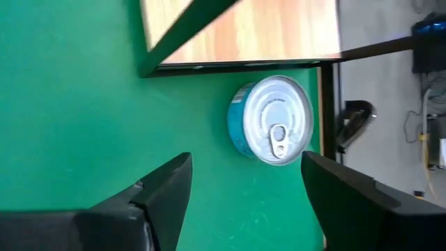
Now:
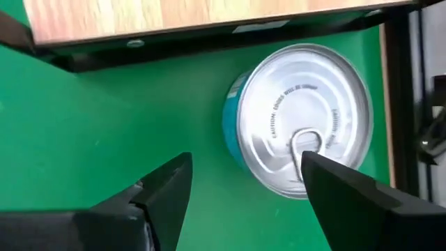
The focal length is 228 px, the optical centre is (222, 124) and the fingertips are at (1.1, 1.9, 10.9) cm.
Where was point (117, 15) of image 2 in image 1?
[194, 52]
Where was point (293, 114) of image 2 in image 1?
[271, 115]
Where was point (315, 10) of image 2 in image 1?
[289, 58]
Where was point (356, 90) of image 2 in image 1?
[305, 104]
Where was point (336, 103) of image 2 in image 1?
[294, 111]
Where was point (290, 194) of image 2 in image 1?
[269, 162]
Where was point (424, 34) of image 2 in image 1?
[340, 76]
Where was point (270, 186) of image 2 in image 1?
[258, 157]
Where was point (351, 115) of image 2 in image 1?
[302, 118]
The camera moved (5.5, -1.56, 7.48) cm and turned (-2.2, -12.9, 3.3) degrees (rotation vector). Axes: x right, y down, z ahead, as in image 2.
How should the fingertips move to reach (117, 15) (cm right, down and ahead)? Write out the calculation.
In image 1: (194, 52)
Lens distortion: small
Without the rotation = (194, 52) rotated by (2.2, 12.9, -3.3) degrees = (241, 43)
Disparity in x = 241 - 117 = 124 px
Pixels from centre = 241 - 222 = 19 px
Depth = (focal length * move right - pixels from centre * move ahead) / disparity = (228 * 5.5 - 19 * 7.48) / 124 = (1254 - 142.12) / 124 = 1111.88 / 124 = 9.0 cm
Right of the camera = (x - centre x) * depth / focal length = (117 - 222) * 9.0 / 228 = -4.1 cm
Down from the camera = (y - centre y) * depth / focal length = (15 - 124) * 9.0 / 228 = -4.3 cm
From the fingertips = (right, down, depth) - fingertips = (-4.1, -4.3, 9.0) - (1.1, 1.9, 10.9) = (-5.2, -6.2, -1.9) cm
Between the fingers? no
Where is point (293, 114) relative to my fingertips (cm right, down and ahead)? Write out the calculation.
In image 1: (271, 115)
Lens distortion: small
Without the rotation = (271, 115) rotated by (2.2, 12.9, -3.3) degrees = (328, 101)
Disparity in x = 328 - 293 = 35 px
Pixels from centre = 328 - 222 = 106 px
Depth = (focal length * move right - pixels from centre * move ahead) / disparity = (228 * 5.5 - 106 * 7.48) / 35 = (1254 - 792.88) / 35 = 461.12 / 35 = 13.2 cm
Right of the camera = (x - centre x) * depth / focal length = (293 - 222) * 13.2 / 228 = 4.1 cm
Down from the camera = (y - centre y) * depth / focal length = (114 - 124) * 13.2 / 228 = -0.6 cm
From the fingertips = (right, down, depth) - fingertips = (4.1, -0.6, 13.2) - (1.1, 1.9, 10.9) = (3.0, -2.5, 2.3) cm
Between the fingers? no
